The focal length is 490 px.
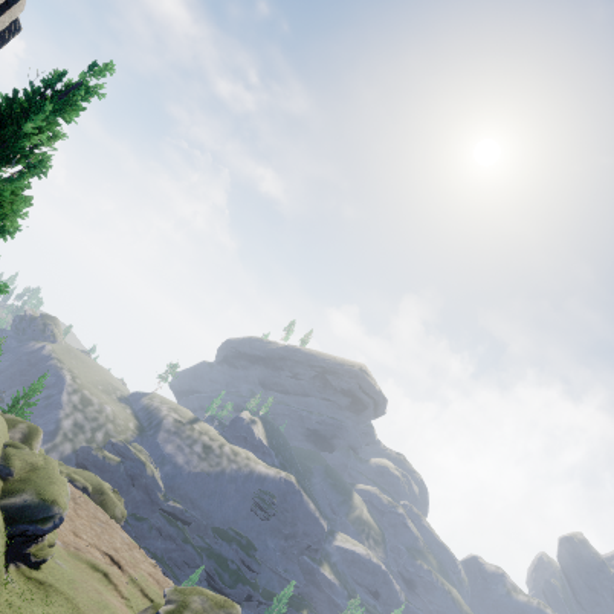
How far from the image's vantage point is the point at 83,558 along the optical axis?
159 feet

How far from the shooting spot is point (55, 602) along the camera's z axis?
35210 mm

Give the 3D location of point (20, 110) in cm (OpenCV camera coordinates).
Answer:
(-439, -307, 795)

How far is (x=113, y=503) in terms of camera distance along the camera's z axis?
70758 millimetres

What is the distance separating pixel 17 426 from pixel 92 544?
15.7 m

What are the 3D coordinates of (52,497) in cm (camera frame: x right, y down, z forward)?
(-1887, 1429, 3889)

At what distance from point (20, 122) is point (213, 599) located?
4458 cm

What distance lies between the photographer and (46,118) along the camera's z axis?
26.4ft

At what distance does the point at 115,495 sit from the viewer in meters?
74.0

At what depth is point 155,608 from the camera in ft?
146

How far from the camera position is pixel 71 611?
35033 millimetres

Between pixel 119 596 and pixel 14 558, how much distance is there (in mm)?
11405

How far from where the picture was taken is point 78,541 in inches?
2123

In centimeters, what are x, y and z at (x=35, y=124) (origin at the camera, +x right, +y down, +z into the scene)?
(-403, -277, 770)

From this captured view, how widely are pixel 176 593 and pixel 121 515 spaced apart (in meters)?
32.1

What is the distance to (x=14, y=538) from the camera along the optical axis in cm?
3680
